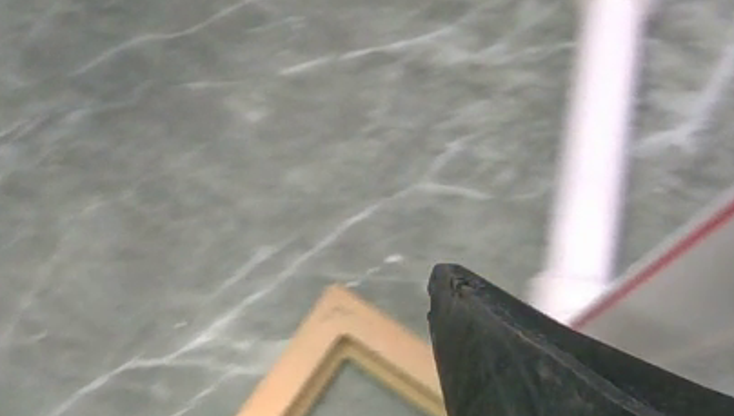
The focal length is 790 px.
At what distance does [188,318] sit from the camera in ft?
1.098

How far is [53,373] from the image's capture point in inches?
12.81

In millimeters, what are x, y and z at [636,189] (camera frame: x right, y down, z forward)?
(111, -8, 359)

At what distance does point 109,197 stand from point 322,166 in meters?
0.099

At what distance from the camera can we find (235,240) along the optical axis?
346mm

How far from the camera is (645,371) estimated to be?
102 mm

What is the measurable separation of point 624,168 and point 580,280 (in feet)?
0.184

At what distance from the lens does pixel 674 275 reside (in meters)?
0.173

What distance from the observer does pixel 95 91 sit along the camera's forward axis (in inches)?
14.41

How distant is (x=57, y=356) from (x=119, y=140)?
10.3cm

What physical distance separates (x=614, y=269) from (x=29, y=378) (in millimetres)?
251

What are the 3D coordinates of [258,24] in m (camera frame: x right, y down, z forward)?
(-0.053, -0.089, 0.379)

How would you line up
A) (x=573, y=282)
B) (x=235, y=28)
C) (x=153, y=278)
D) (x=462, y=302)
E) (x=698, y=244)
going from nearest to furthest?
(x=462, y=302) → (x=698, y=244) → (x=573, y=282) → (x=153, y=278) → (x=235, y=28)

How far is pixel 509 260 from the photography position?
1.140ft

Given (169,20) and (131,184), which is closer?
(131,184)

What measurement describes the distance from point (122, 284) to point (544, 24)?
8.93 inches

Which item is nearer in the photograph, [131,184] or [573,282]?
[573,282]

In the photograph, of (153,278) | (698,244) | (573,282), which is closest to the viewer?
(698,244)

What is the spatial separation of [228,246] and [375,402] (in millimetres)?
90

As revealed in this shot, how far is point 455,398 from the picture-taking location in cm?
13.8

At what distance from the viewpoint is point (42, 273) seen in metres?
0.338

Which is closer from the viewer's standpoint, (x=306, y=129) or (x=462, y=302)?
(x=462, y=302)

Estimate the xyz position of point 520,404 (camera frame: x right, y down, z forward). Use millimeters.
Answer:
(19, 26, 110)
